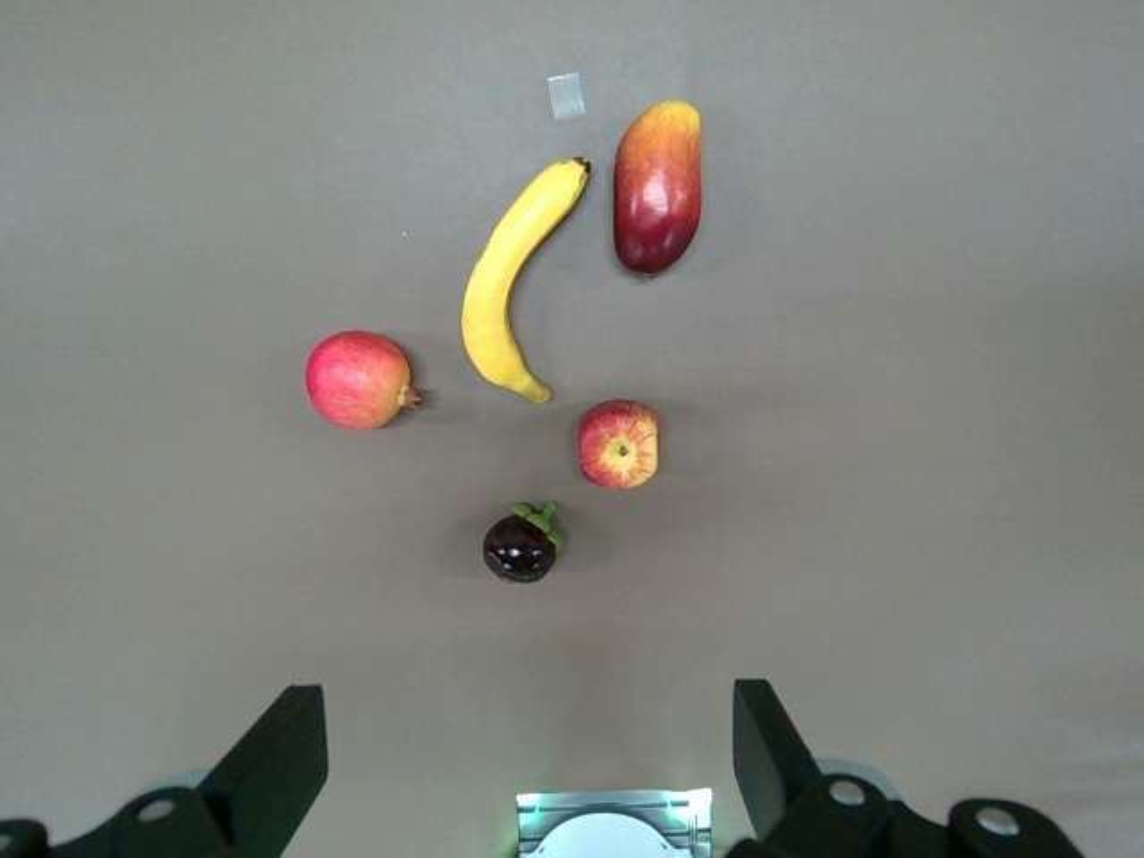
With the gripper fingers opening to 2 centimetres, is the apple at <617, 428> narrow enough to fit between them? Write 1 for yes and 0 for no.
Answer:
0
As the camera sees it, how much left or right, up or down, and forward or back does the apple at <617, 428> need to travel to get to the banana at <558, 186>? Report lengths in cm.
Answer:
left: 4.4 centimetres / up: 17.5 centimetres / back: 2.5 centimetres
